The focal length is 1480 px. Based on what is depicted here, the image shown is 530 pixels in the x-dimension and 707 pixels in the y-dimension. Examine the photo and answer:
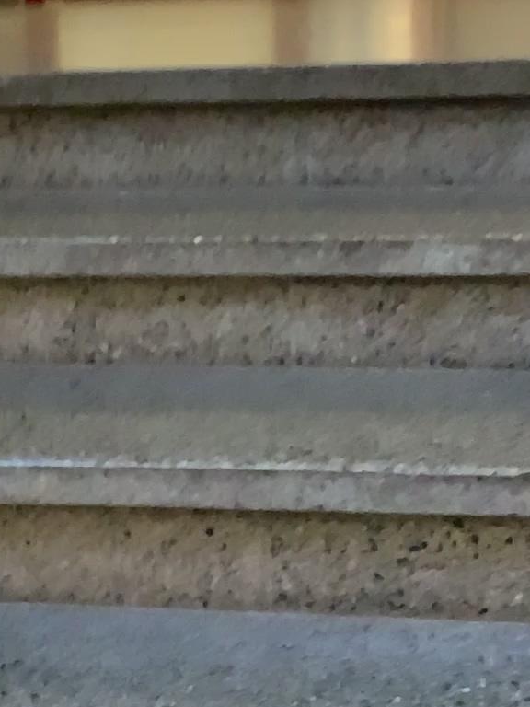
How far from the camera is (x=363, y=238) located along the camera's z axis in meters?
1.69

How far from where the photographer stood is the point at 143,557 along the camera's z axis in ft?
5.04

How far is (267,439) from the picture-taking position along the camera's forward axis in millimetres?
1557

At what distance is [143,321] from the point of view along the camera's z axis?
5.90ft

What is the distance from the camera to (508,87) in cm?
198

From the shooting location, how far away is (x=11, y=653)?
4.75 feet

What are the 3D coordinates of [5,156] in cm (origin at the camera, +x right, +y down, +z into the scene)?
(-35, -27, 199)

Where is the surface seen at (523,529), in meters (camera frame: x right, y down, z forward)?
(0.25, 0.17, 1.47)

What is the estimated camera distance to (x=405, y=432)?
1.56m

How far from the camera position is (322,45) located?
256 centimetres

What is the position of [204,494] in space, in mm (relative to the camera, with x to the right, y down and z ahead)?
(-59, 137, 1472)

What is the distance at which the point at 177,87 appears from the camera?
2.09 metres
